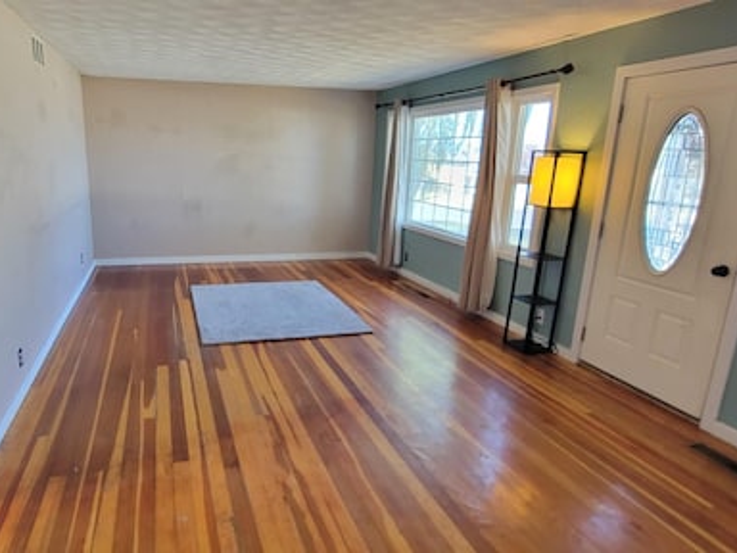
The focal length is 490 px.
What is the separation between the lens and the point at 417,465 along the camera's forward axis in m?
2.47

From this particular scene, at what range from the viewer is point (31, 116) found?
300 cm

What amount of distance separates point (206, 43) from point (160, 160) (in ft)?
8.74

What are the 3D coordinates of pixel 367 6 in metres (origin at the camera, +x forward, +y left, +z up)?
(2.80, 0.03, 1.50)

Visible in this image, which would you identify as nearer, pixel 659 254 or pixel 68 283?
pixel 659 254

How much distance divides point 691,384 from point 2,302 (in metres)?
3.86

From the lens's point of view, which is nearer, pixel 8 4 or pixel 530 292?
pixel 8 4

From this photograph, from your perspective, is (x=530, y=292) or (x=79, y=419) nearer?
(x=79, y=419)

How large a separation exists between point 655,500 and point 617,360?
4.34 ft

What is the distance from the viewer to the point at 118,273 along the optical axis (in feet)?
18.3

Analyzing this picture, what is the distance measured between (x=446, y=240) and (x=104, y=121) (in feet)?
13.7

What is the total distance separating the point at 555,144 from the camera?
4.00 metres

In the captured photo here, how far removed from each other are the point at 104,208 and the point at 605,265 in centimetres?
530

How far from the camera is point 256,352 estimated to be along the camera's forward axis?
362 centimetres

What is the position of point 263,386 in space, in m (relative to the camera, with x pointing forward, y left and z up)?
(3.10, 0.69, -0.71)

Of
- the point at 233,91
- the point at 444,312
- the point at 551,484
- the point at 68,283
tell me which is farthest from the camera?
the point at 233,91

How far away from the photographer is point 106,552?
1687 millimetres

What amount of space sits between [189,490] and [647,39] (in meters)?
3.57

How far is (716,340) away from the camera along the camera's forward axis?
10.00 ft

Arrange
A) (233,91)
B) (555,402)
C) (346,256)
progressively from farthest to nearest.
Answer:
(346,256) > (233,91) > (555,402)

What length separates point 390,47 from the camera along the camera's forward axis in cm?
385

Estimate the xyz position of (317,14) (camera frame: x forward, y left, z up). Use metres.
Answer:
(2.89, 0.32, 1.53)

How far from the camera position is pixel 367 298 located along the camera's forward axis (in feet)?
17.2
